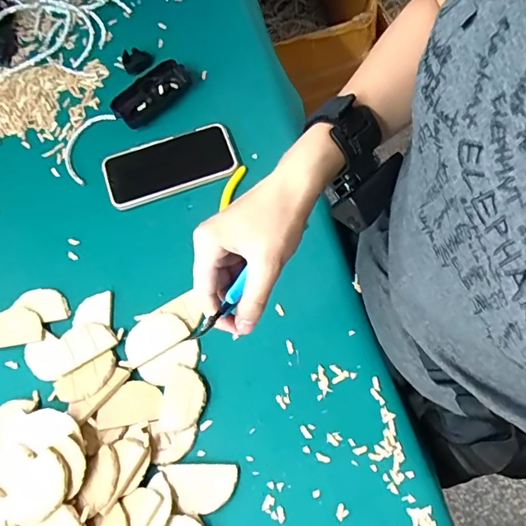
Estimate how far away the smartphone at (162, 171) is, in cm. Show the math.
Edges: (106, 186), (232, 145)
Physical size across the line of sight ~ 17.1 cm
Size in pixels = sqrt((232 - 106)**2 + (186 - 145)**2) = 133 px
Focal length ~ 460 px
Depth = focal length * physical size / size in pixels = 460 * 17.1 / 133 = 59.1 cm
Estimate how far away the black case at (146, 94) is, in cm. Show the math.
Edges: (116, 117), (184, 65)
Physical size across the line of sight ~ 11.7 cm
Size in pixels = sqrt((184 - 116)**2 + (117 - 65)**2) = 86 px
Depth = focal length * physical size / size in pixels = 460 * 11.7 / 86 = 62.6 cm
